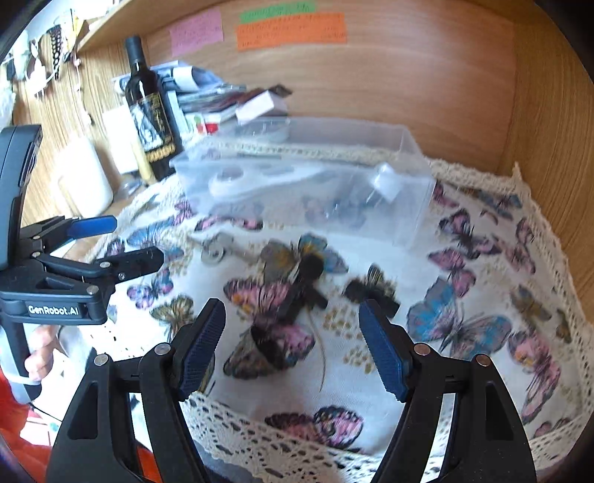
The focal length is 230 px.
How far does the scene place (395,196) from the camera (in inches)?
6.57

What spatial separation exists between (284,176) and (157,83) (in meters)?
0.30

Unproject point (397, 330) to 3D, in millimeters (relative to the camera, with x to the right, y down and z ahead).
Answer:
(43, 34, 82)

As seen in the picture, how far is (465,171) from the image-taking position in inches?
10.56

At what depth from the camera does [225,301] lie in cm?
17.5

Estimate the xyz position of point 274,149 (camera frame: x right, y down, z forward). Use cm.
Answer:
(-2.7, -15.6, 34.6)

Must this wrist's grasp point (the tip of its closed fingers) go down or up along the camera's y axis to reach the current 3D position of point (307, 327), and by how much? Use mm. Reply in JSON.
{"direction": "down", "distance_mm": 20}

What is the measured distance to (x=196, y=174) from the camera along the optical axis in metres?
0.21

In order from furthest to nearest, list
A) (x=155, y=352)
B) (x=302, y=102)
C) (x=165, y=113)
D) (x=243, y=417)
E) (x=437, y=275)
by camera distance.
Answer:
(x=302, y=102) > (x=165, y=113) > (x=437, y=275) > (x=243, y=417) > (x=155, y=352)

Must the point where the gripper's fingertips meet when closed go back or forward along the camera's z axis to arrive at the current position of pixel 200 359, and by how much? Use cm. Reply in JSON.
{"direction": "back", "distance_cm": 5.2}

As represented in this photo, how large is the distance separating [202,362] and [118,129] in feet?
1.62

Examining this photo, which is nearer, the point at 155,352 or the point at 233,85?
the point at 155,352

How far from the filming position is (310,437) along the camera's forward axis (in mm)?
98

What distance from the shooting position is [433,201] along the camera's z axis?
0.25 meters

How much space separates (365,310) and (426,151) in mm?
381

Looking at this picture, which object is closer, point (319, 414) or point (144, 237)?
point (319, 414)

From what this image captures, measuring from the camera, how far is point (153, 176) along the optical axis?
1.294 ft

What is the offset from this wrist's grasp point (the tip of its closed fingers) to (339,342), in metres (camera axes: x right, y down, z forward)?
(0.031, 0.028, 0.015)

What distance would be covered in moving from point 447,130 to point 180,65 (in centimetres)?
47.0

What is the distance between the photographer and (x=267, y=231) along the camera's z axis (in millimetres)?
228

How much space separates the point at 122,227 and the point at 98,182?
0.17 meters

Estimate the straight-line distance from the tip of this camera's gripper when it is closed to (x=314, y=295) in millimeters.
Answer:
45

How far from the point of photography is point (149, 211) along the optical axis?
28.3 centimetres

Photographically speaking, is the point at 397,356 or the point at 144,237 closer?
the point at 397,356

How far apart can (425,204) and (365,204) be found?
51 millimetres

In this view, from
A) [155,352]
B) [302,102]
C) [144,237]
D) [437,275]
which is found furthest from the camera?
[302,102]

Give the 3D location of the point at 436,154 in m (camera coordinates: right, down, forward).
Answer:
(0.267, -0.170, 0.339)
